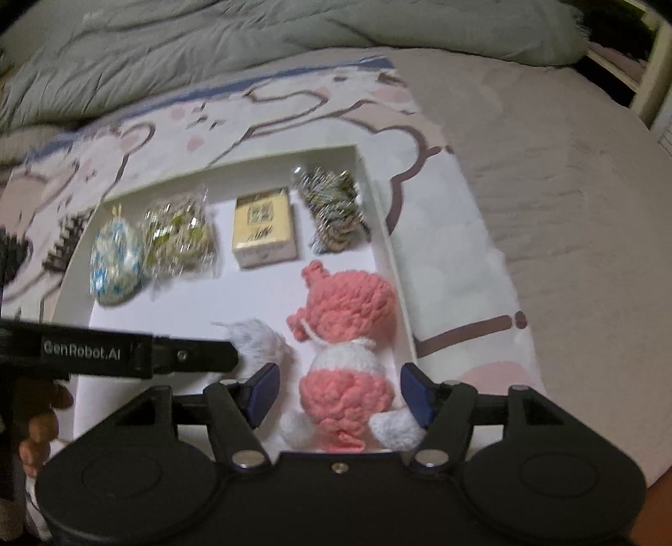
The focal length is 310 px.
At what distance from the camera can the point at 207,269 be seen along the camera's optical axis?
0.274 m

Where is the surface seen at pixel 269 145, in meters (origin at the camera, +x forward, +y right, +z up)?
(0.369, -0.096, 0.190)

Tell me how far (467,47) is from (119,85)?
0.877 metres

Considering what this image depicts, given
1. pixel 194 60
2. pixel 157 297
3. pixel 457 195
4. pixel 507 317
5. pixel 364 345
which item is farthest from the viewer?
pixel 194 60

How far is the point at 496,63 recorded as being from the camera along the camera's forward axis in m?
0.546

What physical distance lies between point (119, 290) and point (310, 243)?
19.7cm

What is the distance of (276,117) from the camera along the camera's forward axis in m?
0.404

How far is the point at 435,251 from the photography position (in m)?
0.263

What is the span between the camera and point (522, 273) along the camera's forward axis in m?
0.282

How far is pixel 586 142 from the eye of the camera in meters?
0.388

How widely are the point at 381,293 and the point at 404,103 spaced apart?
1.154 ft

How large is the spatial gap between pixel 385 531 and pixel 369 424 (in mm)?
129

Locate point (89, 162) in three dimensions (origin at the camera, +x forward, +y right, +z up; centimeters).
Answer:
(40.4, -47.7, 24.3)

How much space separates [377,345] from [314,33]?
72.5 centimetres

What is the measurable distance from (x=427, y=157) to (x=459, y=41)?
56.1cm

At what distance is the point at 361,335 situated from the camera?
0.634ft

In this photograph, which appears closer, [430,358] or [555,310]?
[430,358]

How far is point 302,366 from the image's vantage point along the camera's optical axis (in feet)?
0.714

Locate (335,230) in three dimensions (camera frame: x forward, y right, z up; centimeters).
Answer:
(26.4, -0.6, 5.2)

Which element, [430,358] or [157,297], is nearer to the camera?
[430,358]

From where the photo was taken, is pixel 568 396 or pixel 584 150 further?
pixel 584 150

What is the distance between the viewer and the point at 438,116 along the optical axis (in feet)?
1.345

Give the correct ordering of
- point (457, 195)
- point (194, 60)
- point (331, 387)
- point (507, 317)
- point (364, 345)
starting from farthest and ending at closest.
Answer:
1. point (194, 60)
2. point (457, 195)
3. point (507, 317)
4. point (364, 345)
5. point (331, 387)
